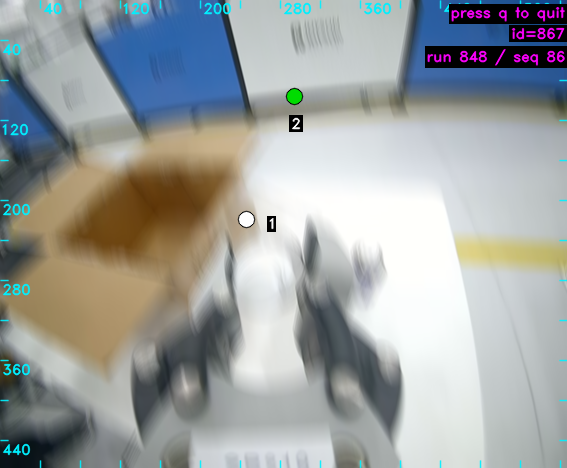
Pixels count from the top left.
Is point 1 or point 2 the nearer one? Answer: Point 1.
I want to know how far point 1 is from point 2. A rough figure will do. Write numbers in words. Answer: Two hundred nineteen centimetres.
